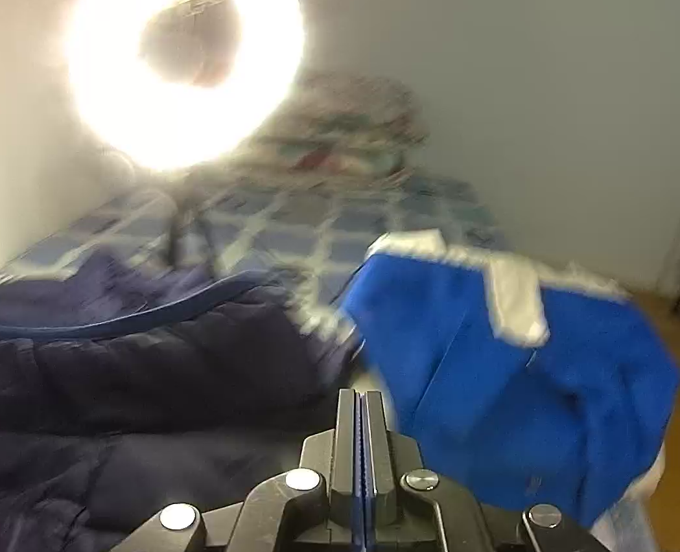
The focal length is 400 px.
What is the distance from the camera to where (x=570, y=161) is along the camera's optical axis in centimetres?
137.4

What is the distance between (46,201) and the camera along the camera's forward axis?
2.298 feet

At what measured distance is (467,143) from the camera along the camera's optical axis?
1.404m

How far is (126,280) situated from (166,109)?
0.229 meters

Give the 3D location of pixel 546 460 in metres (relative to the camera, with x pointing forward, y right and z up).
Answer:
(0.255, 0.157, -0.140)

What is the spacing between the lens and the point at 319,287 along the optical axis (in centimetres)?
61.3

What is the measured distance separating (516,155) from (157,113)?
1.347m

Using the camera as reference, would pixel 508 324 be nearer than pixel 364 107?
Yes

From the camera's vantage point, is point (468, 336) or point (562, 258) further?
point (562, 258)

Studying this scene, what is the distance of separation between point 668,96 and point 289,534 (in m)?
1.961

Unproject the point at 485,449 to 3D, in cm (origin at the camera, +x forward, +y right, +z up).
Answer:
(26.1, 10.6, -12.7)

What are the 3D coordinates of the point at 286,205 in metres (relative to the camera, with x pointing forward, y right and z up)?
(0.927, -0.124, 0.166)

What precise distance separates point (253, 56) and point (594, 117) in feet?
4.815

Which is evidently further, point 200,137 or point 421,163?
point 421,163

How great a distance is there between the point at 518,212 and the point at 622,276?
25.86 inches

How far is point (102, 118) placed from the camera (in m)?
0.414

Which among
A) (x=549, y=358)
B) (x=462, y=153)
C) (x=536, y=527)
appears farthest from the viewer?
(x=462, y=153)

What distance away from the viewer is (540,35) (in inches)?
46.21

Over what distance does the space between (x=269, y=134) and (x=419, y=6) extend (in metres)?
0.779

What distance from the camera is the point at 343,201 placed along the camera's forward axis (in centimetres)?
100.4

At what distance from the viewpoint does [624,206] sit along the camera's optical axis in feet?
4.637

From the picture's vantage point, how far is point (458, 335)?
33.0 centimetres

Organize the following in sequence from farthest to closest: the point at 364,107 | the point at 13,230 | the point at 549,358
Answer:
the point at 364,107 > the point at 13,230 > the point at 549,358
